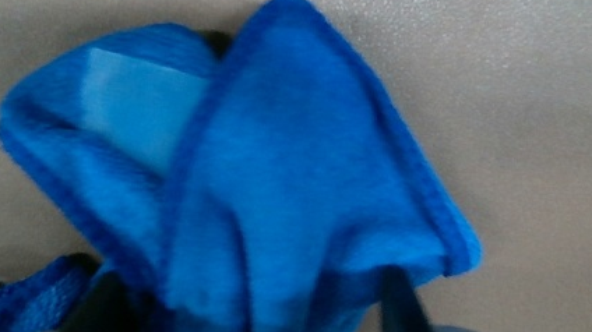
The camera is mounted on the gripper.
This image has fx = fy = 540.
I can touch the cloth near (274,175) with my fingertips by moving 7 millimetres to the right, 45 millimetres up and 34 millimetres back.
